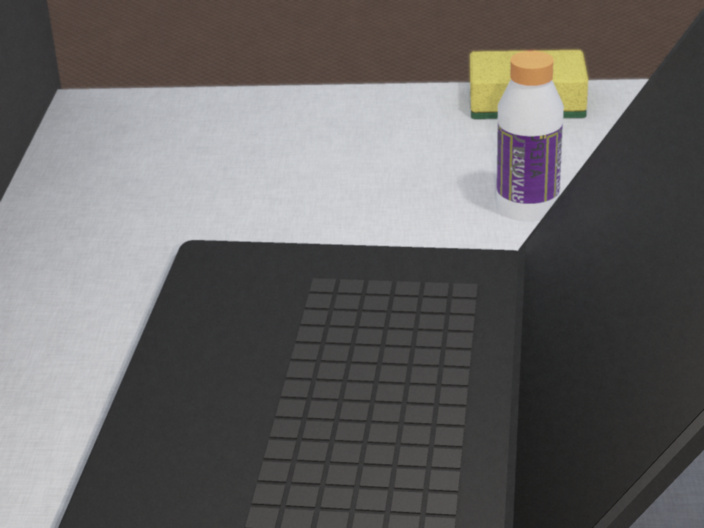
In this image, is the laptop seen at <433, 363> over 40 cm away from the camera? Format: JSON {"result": true}
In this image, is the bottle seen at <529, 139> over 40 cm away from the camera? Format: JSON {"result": true}
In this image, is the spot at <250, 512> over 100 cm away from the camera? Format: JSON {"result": false}
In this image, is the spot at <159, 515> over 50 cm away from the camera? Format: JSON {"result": true}
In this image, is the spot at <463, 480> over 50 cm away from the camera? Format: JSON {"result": true}
